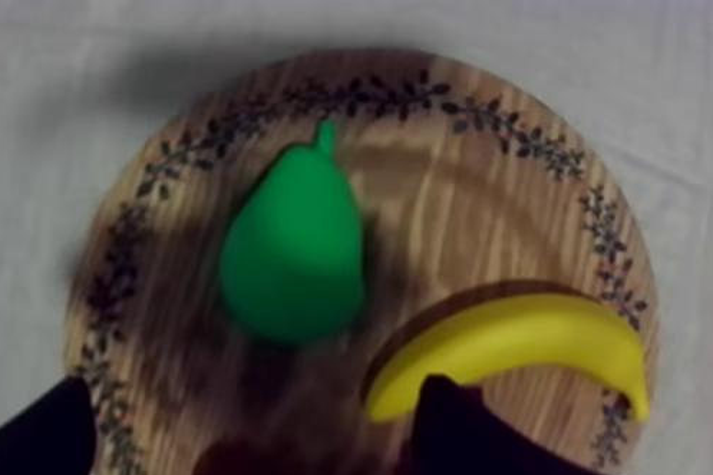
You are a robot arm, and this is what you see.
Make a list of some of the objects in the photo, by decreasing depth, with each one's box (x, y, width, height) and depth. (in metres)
yellow toy banana: [366, 294, 282, 128], 0.226 m
green toy pear: [219, 122, 145, 224], 0.215 m

